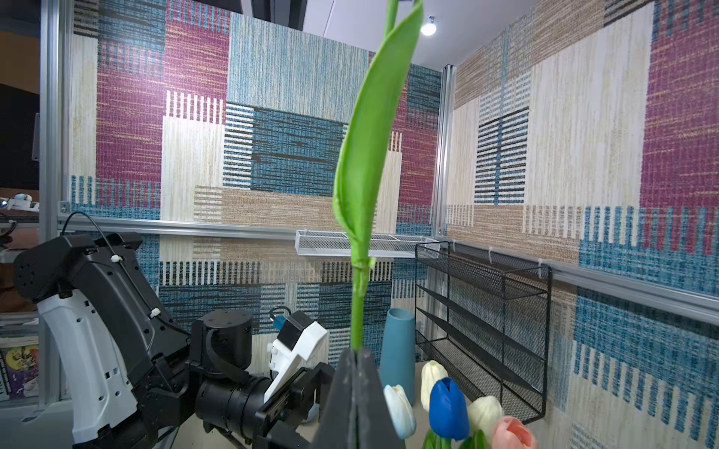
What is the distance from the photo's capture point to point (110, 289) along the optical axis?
34.6 cm

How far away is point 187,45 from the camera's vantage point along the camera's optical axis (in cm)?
64.3

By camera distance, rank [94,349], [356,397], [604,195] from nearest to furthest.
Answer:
[356,397], [94,349], [604,195]

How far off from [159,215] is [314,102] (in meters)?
0.51

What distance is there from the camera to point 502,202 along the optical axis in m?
0.67

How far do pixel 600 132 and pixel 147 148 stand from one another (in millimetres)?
986

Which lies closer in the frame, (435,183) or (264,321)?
(264,321)

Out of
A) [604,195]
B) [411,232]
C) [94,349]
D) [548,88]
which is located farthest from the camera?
[411,232]

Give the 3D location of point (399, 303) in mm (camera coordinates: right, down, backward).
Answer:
(154, 266, -890)

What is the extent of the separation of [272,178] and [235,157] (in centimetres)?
10.9

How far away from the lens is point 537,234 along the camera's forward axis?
0.58 m

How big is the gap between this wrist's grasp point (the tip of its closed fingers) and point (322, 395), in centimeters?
30.0

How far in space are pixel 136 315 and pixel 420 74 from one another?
927 millimetres

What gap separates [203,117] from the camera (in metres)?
0.67

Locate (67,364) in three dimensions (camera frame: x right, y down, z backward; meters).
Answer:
(-0.414, 0.190, -0.363)

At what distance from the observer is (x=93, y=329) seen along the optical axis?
381 millimetres

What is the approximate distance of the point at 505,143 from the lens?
0.65 metres

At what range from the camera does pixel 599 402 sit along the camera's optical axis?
465 mm

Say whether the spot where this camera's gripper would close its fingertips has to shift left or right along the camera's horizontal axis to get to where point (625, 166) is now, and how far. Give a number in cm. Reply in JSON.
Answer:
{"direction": "right", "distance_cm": 46.0}

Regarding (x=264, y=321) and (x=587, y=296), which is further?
(x=264, y=321)

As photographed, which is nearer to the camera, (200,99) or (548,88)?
(548,88)

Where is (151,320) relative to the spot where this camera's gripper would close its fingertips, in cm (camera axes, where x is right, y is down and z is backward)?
(-28.2, 7.6, -25.2)

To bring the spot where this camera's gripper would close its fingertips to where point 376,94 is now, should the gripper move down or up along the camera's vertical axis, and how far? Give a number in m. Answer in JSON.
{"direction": "up", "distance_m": 0.095}

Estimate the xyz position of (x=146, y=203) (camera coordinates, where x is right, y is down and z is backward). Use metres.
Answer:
(-0.531, -0.044, -0.643)

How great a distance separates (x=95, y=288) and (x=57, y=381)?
1.551 ft

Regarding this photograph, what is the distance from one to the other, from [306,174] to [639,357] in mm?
784

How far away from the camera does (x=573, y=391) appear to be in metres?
0.51
